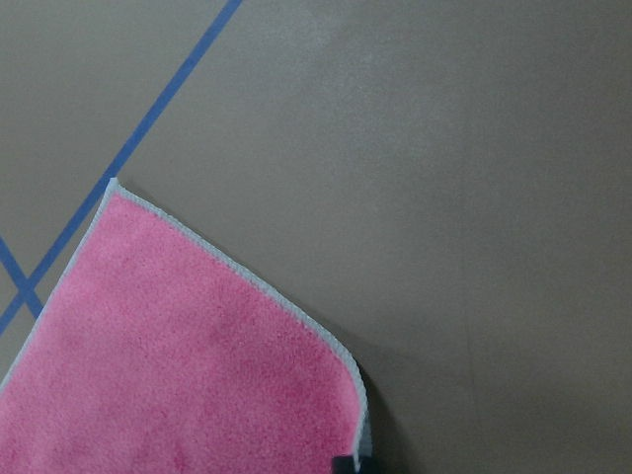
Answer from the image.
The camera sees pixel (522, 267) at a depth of 18.6 centimeters.
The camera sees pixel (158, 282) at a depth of 25.6 centimeters.
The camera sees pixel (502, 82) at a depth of 20.5 centimeters.
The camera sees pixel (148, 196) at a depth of 27.7 centimeters.
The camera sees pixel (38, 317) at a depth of 29.5 centimeters.
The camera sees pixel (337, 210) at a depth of 22.5 centimeters.
